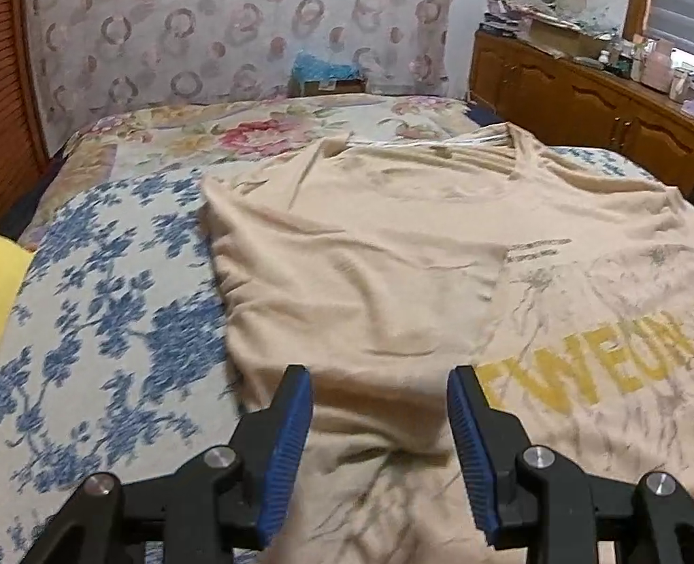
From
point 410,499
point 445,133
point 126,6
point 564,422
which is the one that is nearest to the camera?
point 410,499

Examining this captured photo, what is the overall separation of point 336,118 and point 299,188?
1036mm

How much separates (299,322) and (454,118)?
1.325m

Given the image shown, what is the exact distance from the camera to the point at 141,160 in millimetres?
983

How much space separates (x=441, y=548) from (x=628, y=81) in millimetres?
1895

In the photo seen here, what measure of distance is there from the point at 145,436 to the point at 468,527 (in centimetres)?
14.1

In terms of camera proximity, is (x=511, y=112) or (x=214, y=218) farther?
(x=511, y=112)

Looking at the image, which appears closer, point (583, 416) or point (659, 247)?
point (583, 416)

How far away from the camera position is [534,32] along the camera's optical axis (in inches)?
62.37

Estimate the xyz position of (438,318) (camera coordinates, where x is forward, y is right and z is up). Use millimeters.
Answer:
(227, 50, -20)

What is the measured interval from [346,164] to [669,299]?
290 millimetres

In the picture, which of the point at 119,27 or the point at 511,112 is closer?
the point at 119,27

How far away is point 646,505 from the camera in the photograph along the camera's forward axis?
0.182 ft

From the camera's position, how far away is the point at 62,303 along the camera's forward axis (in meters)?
0.223

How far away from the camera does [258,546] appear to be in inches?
2.60

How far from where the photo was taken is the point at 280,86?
193.7 centimetres

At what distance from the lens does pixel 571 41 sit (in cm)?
141.3

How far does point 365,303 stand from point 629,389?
0.520 ft

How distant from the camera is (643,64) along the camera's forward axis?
4.301 ft

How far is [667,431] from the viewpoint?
16.3cm

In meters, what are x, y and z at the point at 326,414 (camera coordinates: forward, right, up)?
(0.160, -0.009, -0.052)

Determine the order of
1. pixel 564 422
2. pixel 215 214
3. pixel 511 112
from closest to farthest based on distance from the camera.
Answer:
pixel 564 422, pixel 215 214, pixel 511 112

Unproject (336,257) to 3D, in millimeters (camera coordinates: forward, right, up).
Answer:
(260, -7, 15)
